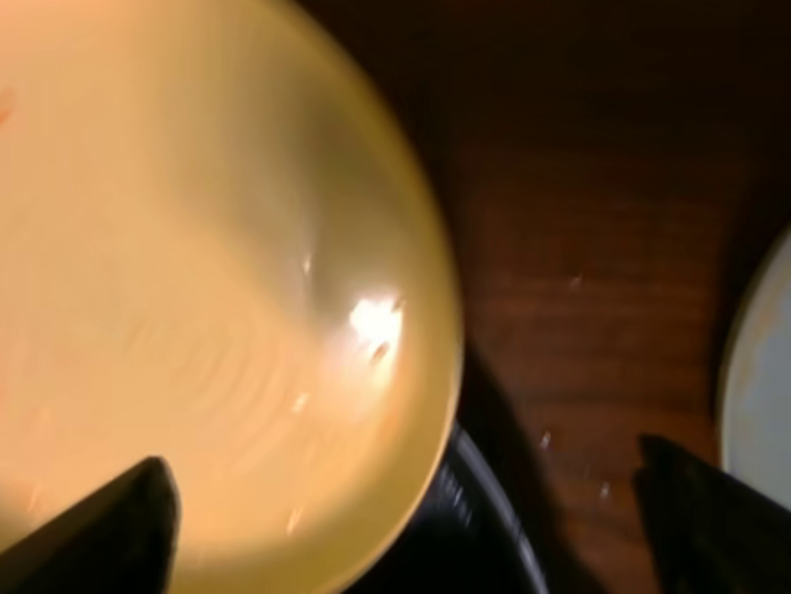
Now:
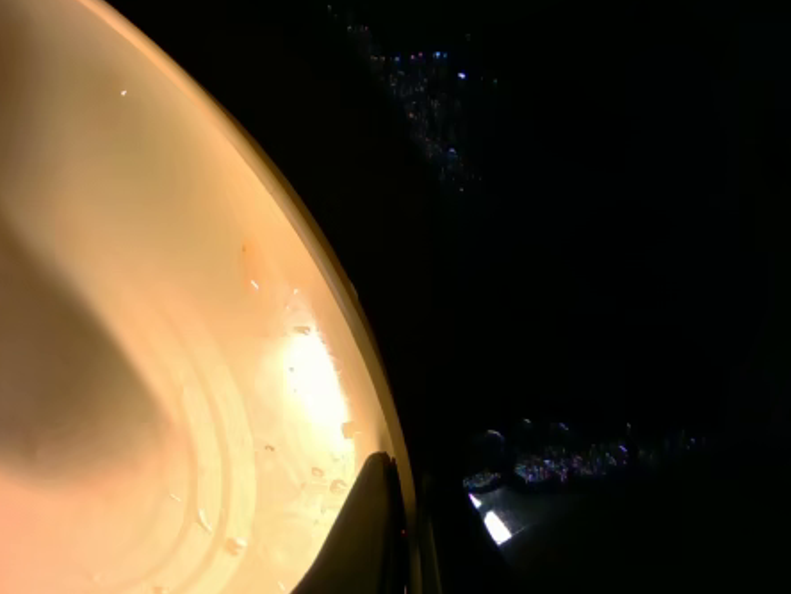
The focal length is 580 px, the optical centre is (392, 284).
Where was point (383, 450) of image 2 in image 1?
moved
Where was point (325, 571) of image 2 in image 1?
on the gripper
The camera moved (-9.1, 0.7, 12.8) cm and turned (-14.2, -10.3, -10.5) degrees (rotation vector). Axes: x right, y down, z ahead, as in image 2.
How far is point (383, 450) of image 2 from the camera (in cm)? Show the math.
Match in image 1: it moved, so can't triangulate
Depth ~ 9.4 cm
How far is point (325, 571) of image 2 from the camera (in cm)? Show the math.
Match in image 1: it moves with the camera, so can't triangulate
Depth ~ 6.0 cm
